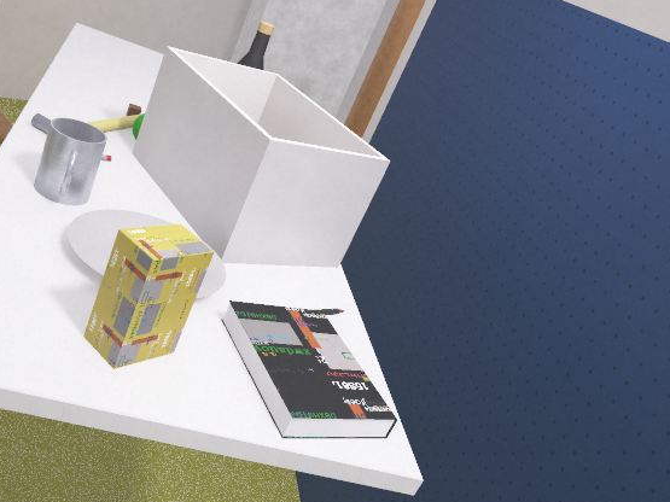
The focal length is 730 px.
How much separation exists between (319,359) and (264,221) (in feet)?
0.95

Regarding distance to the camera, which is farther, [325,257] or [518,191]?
[518,191]

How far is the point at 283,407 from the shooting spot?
2.814 ft

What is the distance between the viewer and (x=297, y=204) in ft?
3.90

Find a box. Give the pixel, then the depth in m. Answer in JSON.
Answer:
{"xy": [146, 293], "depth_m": 0.791}

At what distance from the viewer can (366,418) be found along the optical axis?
89.8 cm

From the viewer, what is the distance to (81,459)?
1.88m

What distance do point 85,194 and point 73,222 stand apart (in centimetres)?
10.9

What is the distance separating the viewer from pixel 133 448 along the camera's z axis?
1998 mm

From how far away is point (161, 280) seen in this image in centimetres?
79.8

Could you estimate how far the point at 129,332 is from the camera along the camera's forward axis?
2.649 ft

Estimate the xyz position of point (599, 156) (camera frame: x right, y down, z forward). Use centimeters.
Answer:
(46.9, -16.8, 133.9)

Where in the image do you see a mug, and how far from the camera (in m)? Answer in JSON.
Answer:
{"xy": [69, 161], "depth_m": 1.053}

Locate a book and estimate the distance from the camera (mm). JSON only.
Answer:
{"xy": [306, 373], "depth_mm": 927}

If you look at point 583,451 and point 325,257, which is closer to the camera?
point 583,451

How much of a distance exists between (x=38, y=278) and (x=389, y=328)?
1128mm

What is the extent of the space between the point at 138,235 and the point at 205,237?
0.40 meters

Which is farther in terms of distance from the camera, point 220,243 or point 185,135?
point 185,135

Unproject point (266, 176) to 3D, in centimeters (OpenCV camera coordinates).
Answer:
(-10.6, -11.4, 111.6)

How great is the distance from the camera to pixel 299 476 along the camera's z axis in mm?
2161
